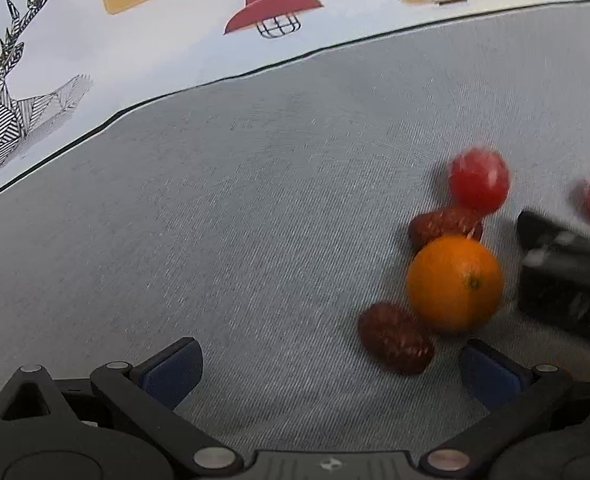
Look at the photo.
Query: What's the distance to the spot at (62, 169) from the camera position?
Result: about 237 millimeters
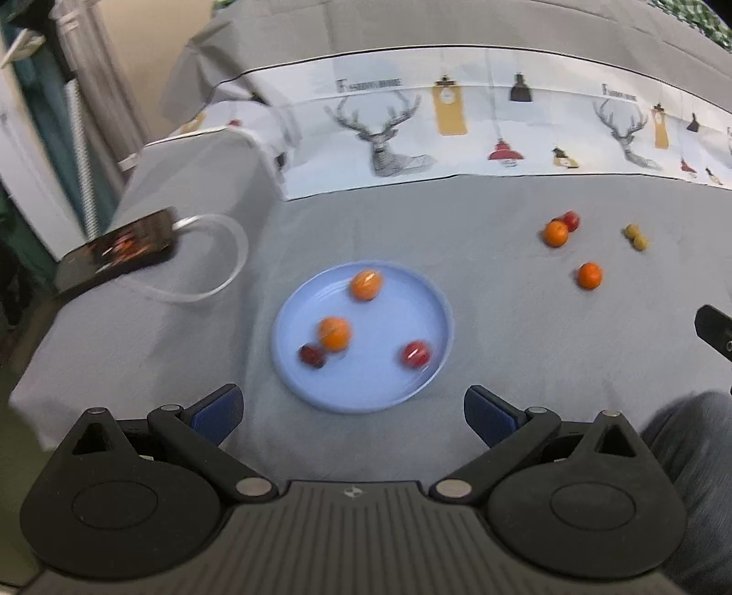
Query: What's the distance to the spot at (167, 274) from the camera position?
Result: about 295 millimeters
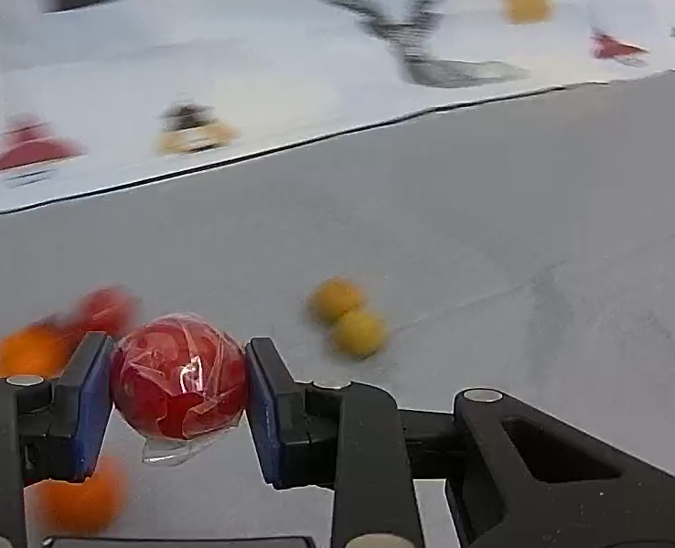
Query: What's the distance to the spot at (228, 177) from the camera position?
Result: about 501 millimeters
